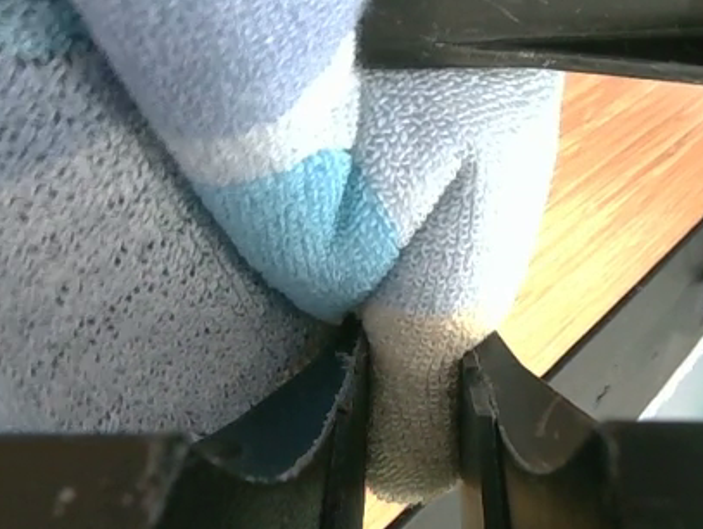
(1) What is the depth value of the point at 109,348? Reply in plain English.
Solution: The scene depth at the point at 109,348 is 11.9 cm.
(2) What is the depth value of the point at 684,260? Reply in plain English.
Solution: The scene depth at the point at 684,260 is 33.7 cm.
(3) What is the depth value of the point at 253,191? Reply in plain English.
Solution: The scene depth at the point at 253,191 is 10.5 cm.
